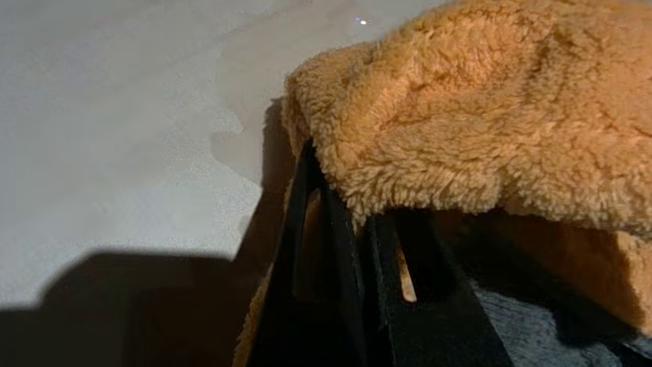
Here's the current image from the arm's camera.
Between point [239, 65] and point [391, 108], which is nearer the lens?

point [391, 108]

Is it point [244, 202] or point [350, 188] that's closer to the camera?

point [350, 188]

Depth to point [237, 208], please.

14.4 centimetres

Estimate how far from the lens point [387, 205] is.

9.8 centimetres

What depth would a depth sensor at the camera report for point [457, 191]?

9.1 centimetres

